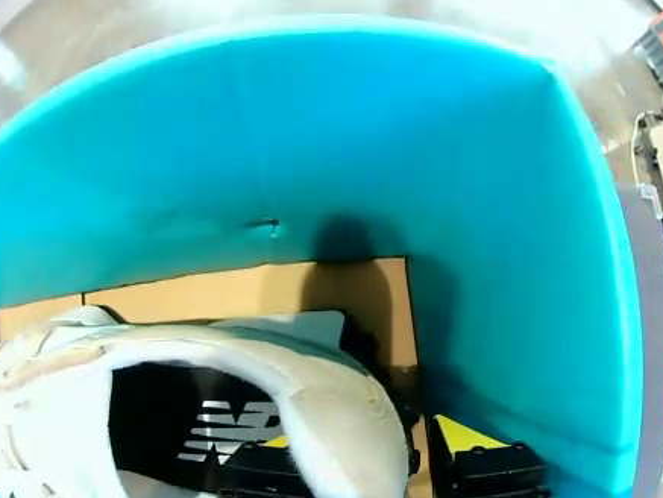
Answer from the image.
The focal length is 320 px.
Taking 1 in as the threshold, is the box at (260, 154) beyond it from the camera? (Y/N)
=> Y.
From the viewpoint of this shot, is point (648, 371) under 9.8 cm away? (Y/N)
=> N.
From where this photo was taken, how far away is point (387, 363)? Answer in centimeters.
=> 16.5
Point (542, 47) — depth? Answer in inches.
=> 53.5
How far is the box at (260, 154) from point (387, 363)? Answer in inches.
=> 5.2
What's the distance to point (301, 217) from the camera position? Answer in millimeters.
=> 121
